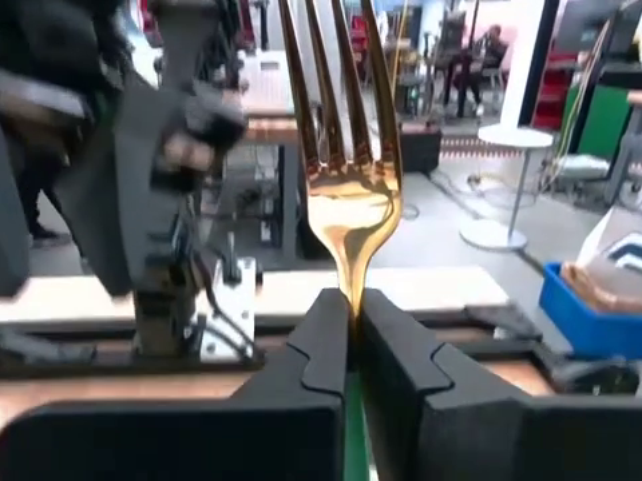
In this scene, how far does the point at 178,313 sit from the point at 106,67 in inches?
11.12

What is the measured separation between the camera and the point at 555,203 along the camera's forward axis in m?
3.413

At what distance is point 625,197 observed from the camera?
10.710ft

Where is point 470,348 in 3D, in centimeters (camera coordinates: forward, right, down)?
(44.2, 14.9, 10.8)

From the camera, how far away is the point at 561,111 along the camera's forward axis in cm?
448.4

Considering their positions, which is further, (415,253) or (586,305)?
(415,253)

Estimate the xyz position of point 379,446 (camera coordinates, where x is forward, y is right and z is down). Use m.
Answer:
(0.083, 0.011, 0.039)

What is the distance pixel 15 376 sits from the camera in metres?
0.399

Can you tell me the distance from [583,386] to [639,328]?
5.426 feet

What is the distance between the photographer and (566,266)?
76.76 inches

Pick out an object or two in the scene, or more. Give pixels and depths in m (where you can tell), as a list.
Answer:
- green handle (351,402)
- fork (355,207): 0.108 m

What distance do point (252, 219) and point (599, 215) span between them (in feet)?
8.405

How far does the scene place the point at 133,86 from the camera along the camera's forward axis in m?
0.148

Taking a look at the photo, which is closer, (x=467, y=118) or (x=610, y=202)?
(x=610, y=202)

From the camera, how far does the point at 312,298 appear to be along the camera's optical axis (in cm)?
54.0

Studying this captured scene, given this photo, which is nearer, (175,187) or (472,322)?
(175,187)

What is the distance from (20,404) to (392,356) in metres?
0.432

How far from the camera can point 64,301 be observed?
506 millimetres
